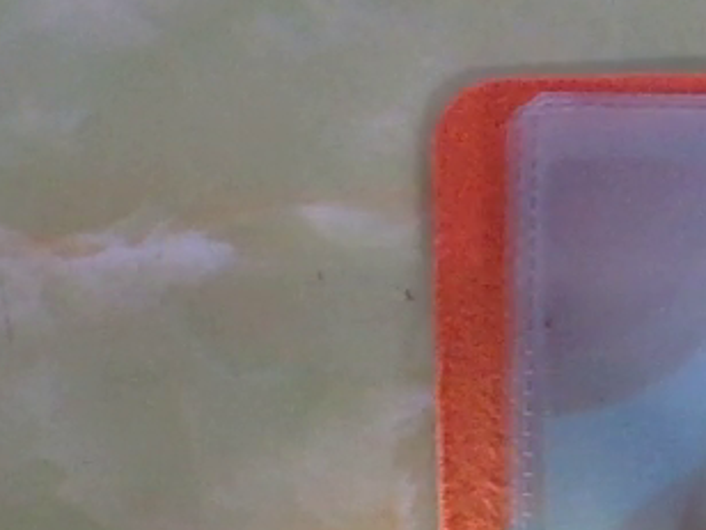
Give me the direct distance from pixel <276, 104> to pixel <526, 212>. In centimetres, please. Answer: About 3.1 cm
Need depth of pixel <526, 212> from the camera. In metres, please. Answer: About 0.103 m
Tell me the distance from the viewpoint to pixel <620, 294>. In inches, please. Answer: About 4.1 in
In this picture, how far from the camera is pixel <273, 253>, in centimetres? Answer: About 9.9 cm
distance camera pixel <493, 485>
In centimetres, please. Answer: About 10.2 cm
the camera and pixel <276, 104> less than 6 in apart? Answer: Yes
